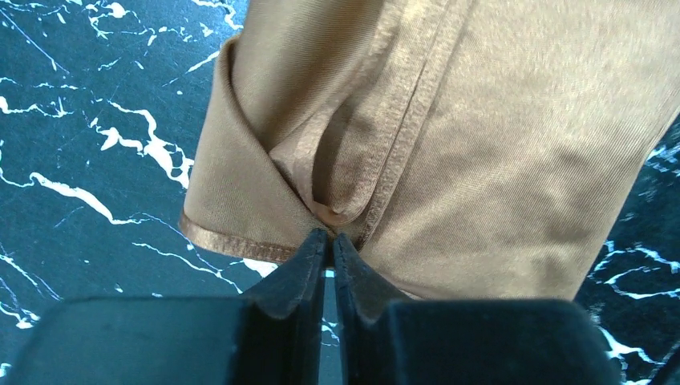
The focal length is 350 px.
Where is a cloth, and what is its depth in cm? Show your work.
Location: (440, 127)
Edges: (197, 149), (652, 149)
Apparent span = 652 − 197 = 455 px
Actual span ≈ 17.5 cm
Distance = focal length × actual span / apparent span = 350 × 17.5 / 455 = 13.5 cm
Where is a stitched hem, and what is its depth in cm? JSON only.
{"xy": [230, 245], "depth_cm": 14.3}
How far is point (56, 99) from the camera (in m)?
0.165
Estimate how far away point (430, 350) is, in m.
0.031
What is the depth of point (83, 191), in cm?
17.6
